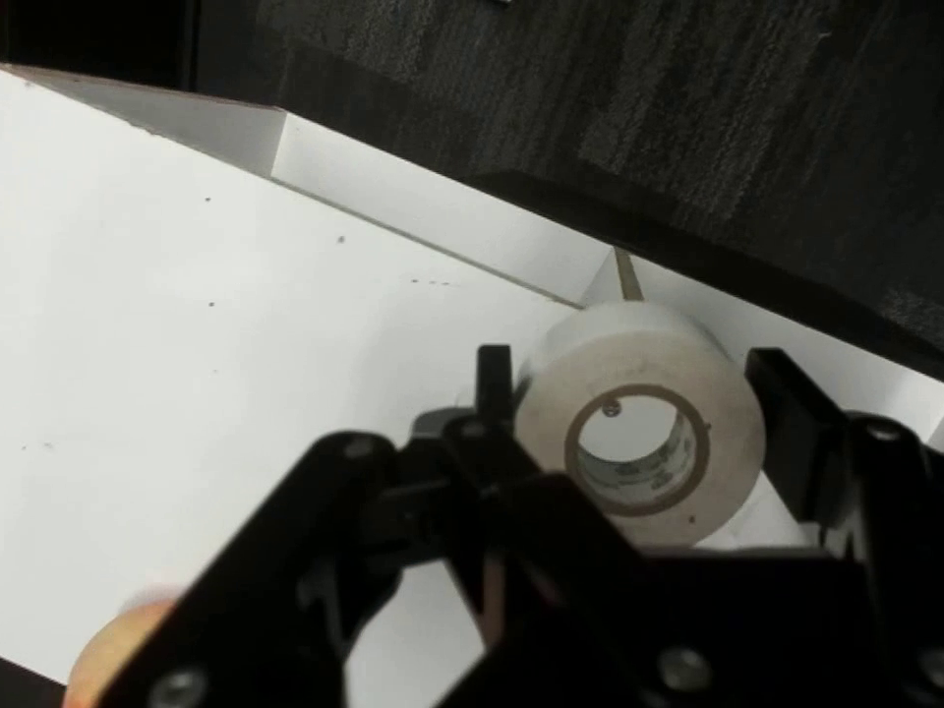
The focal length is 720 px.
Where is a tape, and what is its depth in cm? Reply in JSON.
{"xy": [637, 416], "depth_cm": 30.5}
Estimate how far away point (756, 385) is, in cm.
15.8
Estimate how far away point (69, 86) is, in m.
0.331
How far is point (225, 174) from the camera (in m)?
0.302
